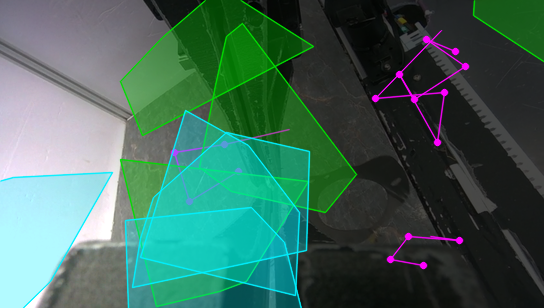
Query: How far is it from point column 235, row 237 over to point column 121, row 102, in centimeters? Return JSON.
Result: {"answer_cm": 99.8}
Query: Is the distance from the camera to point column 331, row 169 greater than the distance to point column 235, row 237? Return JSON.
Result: {"answer": true}
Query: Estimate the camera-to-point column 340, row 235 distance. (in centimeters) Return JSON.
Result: {"answer_cm": 41.6}
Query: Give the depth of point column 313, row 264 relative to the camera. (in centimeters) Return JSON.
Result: {"answer_cm": 3.2}
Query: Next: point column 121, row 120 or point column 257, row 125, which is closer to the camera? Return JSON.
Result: {"answer": "point column 257, row 125"}
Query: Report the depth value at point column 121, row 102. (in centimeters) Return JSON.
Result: {"answer_cm": 92.8}
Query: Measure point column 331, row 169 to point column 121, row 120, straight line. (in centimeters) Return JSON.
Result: {"answer_cm": 78.9}
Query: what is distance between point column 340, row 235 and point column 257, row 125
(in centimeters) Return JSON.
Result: {"answer_cm": 33.2}
